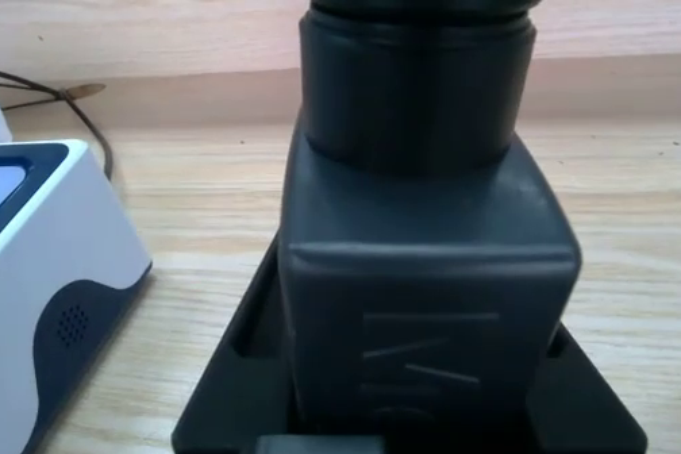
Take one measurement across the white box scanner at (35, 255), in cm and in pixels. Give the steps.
True size: about 10.7 cm
Edge pixels: (35, 143), (35, 447)
Size in the image = 447 - 143 = 304 px
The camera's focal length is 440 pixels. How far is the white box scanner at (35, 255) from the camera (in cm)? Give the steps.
Depth = focal length * true size / size in the image = 440 * 10.7 / 304 = 15.5 cm
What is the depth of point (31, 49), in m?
0.46
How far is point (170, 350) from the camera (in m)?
0.17
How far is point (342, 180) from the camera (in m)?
0.06
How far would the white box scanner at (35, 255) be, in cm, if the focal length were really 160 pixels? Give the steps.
Depth = focal length * true size / size in the image = 160 * 10.7 / 304 = 5.6 cm
